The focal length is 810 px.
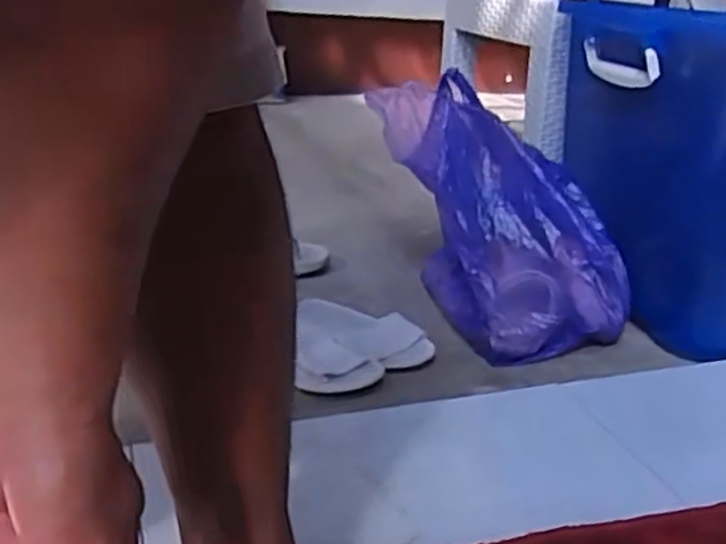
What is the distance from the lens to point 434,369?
3.495 feet

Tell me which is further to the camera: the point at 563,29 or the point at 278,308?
the point at 563,29

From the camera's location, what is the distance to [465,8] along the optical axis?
67.76 inches

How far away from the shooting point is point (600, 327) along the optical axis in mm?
1099

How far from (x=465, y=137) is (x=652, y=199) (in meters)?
0.298

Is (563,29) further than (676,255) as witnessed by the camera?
Yes

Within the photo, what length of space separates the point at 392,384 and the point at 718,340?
533mm

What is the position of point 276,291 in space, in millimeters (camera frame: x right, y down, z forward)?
(-50, 13, 510)

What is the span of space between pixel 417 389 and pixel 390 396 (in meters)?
0.039

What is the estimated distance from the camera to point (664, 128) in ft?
3.756

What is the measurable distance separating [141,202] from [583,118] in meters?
1.046

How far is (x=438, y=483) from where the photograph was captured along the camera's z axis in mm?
885

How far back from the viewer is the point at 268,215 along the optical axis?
0.494 m

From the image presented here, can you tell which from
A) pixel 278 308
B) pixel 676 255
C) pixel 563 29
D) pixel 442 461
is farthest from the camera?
pixel 563 29

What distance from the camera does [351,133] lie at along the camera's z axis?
181.3cm

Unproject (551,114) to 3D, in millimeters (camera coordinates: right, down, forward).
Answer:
(337, -273, 1398)

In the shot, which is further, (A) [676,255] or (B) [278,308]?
(A) [676,255]

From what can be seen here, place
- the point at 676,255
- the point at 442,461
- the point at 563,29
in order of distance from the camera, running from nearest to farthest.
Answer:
the point at 442,461 → the point at 676,255 → the point at 563,29

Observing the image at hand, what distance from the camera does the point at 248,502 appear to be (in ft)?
1.694

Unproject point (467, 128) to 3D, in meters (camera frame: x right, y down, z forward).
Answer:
(0.167, -0.217, 1.231)

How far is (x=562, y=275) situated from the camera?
45.55 inches

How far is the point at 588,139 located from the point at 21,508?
1.096 metres

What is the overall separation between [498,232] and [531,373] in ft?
0.775
